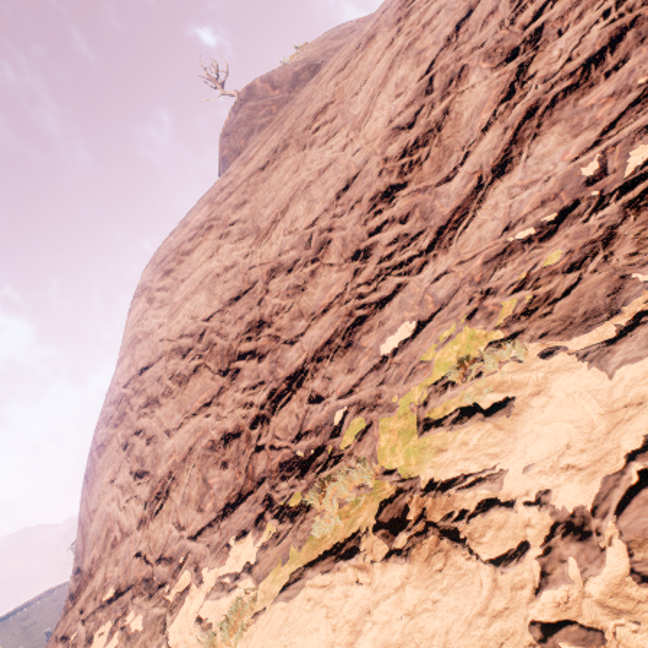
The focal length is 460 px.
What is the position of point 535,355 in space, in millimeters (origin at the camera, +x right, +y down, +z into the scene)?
(1202, 162, 2859)

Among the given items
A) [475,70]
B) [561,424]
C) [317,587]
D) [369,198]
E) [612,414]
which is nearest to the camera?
[612,414]

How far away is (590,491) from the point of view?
1935mm

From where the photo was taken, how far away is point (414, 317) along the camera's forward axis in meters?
4.63

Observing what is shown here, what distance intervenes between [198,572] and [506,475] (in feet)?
14.0

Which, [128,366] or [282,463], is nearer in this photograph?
[282,463]

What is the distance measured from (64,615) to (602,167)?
424 inches

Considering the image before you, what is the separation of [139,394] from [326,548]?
7612 mm

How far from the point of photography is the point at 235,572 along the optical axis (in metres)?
4.54

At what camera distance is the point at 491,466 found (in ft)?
8.26

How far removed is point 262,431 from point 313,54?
26116 mm

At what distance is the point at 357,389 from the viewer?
15.6ft

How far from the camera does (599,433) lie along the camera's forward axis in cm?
211

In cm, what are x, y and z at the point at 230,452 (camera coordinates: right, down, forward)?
(-130, 171, 635)

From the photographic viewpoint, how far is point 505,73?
17.9ft

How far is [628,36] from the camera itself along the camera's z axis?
4080 millimetres

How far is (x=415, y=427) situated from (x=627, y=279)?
160cm

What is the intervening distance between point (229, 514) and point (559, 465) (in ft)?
14.4

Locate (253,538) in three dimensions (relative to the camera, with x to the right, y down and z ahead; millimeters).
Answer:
(-723, 2104, 4740)

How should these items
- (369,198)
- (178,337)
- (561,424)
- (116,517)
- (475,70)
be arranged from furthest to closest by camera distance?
(178,337)
(116,517)
(369,198)
(475,70)
(561,424)

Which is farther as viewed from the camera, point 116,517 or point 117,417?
point 117,417

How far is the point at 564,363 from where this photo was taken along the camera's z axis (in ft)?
8.50
